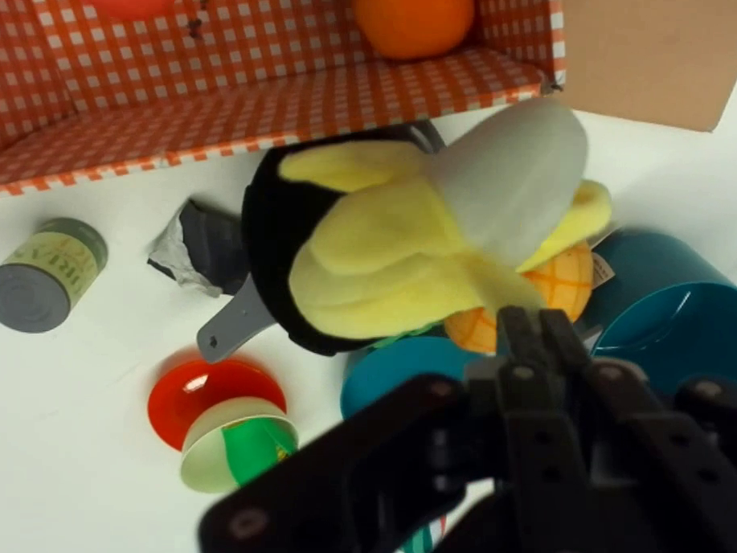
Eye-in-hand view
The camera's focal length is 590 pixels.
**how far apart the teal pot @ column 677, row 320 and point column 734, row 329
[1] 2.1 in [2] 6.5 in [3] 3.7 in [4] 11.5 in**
[1] 2.1 in

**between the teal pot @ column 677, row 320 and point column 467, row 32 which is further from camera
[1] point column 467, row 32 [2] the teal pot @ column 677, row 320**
[2] the teal pot @ column 677, row 320

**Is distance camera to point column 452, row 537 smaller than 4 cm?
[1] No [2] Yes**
[1] No

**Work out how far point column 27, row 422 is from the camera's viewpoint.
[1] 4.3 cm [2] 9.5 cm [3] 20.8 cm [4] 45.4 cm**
[4] 45.4 cm

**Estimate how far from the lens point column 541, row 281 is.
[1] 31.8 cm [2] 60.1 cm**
[1] 31.8 cm

